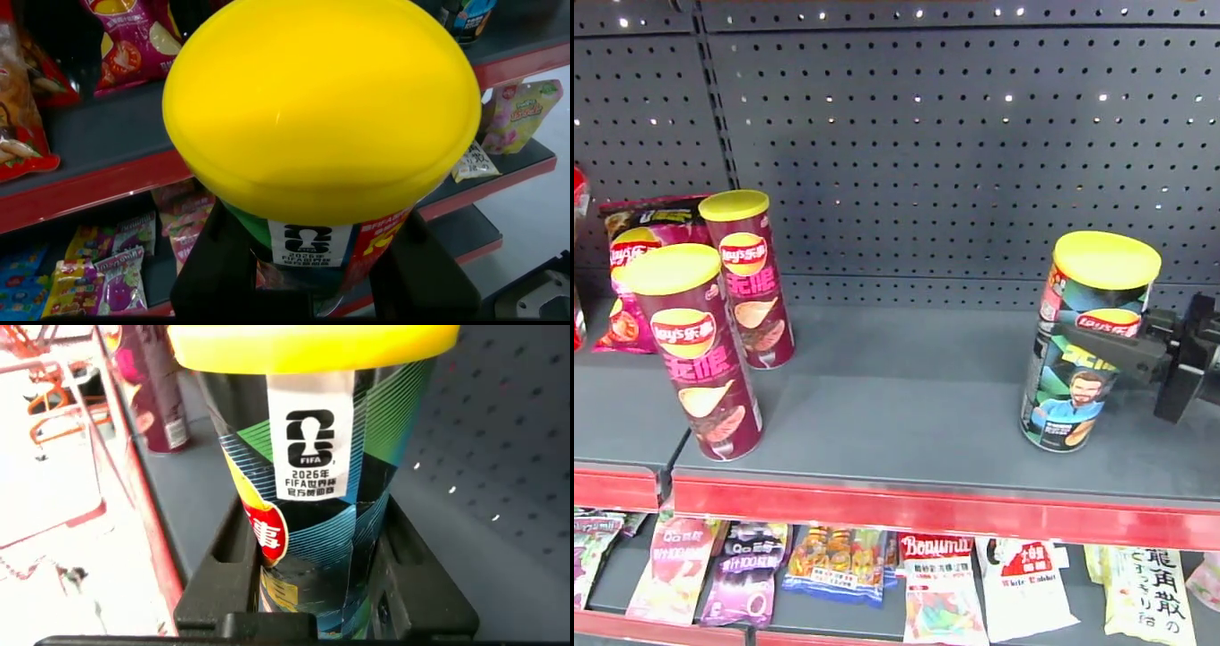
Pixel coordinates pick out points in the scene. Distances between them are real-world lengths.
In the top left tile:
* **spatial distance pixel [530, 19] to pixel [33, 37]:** 78.8 centimetres
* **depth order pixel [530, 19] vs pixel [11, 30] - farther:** Pixel [530, 19]
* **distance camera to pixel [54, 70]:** 41.6 centimetres
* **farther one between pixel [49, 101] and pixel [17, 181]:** Pixel [49, 101]
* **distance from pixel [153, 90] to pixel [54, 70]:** 14.6 centimetres
